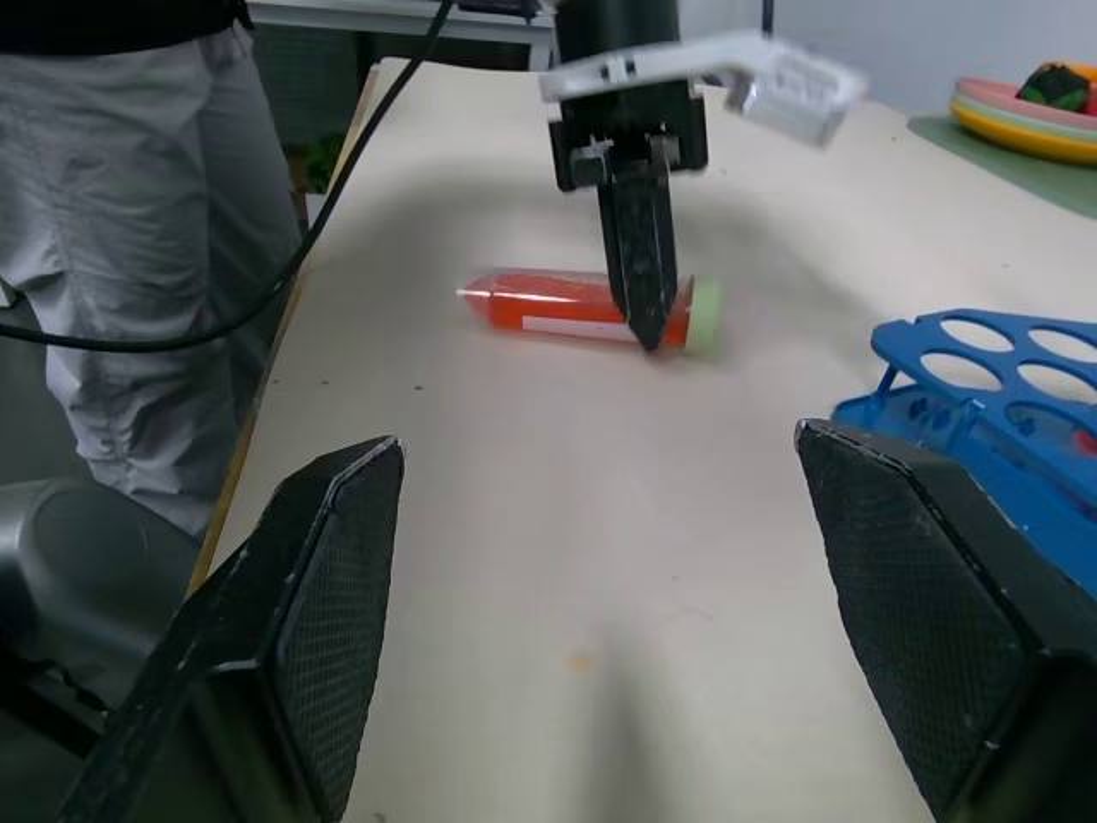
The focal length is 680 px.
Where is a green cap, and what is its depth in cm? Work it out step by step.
Position in the image: (703, 333)
Edges: (699, 355), (709, 279)
Apparent size = √((709 - 699)² + (355 - 279)²) = 77 px
Actual size ≈ 3.3 cm
Depth = focal length · actual size / apparent size = 680 · 3.3 / 77 = 29.1 cm
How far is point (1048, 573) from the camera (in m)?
0.06
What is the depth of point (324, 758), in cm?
6.6
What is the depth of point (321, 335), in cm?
28.6
